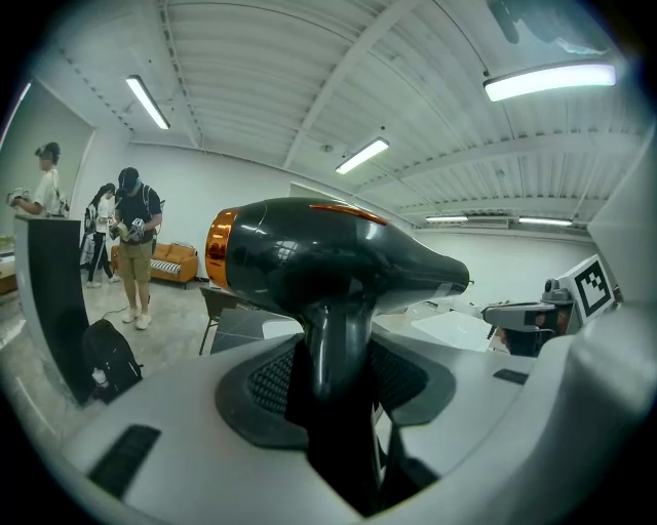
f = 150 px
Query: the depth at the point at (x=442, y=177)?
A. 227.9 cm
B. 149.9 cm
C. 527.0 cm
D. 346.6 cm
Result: A. 227.9 cm
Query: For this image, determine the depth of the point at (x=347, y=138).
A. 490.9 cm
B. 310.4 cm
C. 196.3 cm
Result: C. 196.3 cm
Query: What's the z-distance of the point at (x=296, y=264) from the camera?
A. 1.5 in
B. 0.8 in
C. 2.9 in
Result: C. 2.9 in
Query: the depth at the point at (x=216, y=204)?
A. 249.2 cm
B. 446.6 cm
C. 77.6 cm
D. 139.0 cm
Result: A. 249.2 cm
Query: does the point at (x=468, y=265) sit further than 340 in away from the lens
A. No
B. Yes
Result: A. No
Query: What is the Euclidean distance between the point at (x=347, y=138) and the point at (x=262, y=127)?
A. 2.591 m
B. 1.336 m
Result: B. 1.336 m
